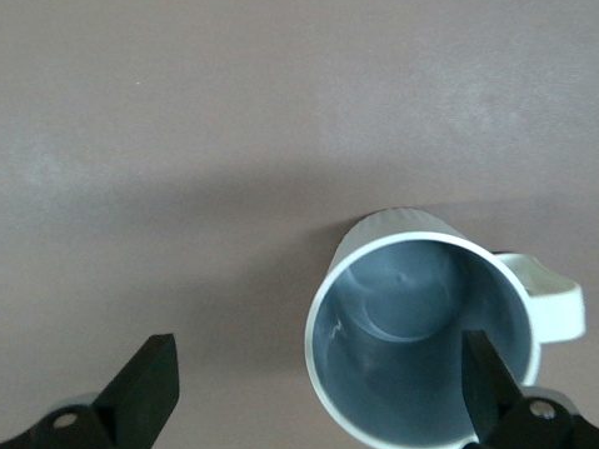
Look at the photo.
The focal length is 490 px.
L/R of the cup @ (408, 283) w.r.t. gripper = right
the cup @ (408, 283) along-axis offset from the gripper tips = 3.8 in
